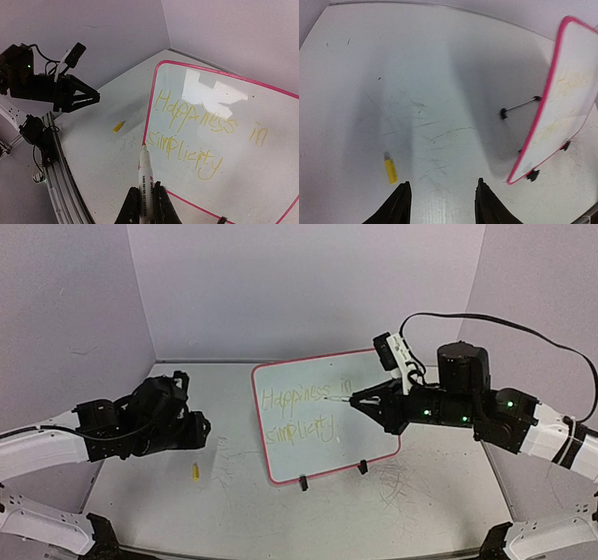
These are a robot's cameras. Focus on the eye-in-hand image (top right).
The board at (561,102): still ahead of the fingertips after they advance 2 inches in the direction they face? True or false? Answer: true
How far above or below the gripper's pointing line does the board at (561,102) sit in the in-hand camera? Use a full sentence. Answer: The up/down move of the end effector in its own frame that lines it up with the board at (561,102) is 0.8 inches up.
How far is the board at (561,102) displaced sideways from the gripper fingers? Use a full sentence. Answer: The sideways correction needed to align the end effector with the board at (561,102) is 6.1 inches to the right.
